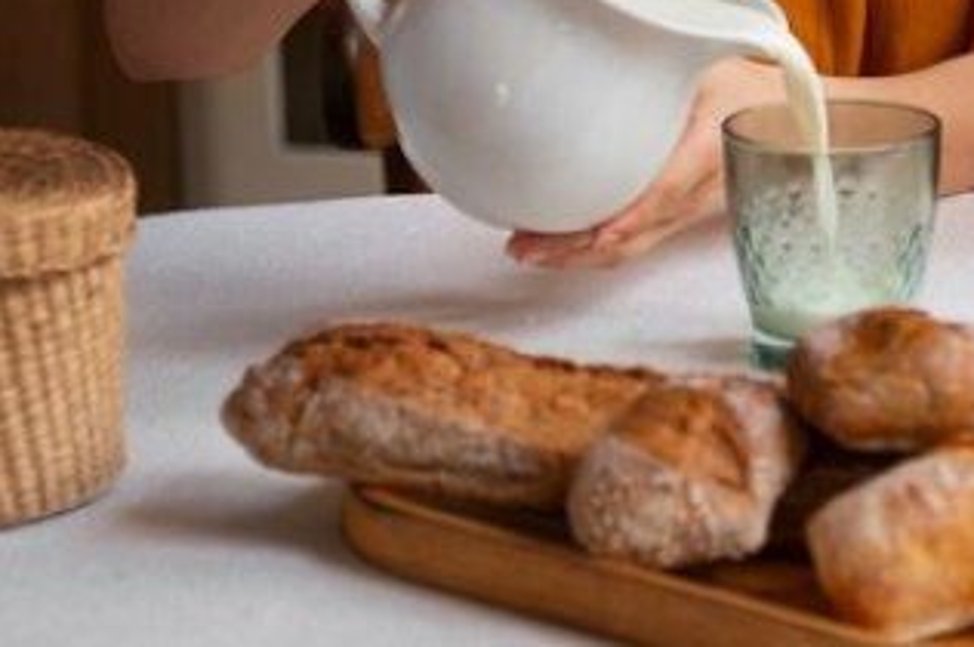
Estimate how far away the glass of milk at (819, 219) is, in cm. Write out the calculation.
Edges: (780, 106), (780, 367)
True size ≈ 10.5 cm
Size in the image = 367 - 106 = 261 px
Focal length ≈ 4580 px
Depth = focal length · true size / size in the image = 4580 · 10.5 / 261 = 184.3 cm
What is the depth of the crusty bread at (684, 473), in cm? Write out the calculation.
Edges: (572, 470), (799, 470)
True size ≈ 7.9 cm
Size in the image = 799 - 572 = 227 px
Depth = focal length · true size / size in the image = 4580 · 7.9 / 227 = 159.4 cm
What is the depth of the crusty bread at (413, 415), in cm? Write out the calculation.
Edges: (240, 376), (609, 426)
True size ≈ 13.5 cm
Size in the image = √((609 - 240)² + (426 - 376)²) = 372 px
Depth = focal length · true size / size in the image = 4580 · 13.5 / 372 = 166.2 cm
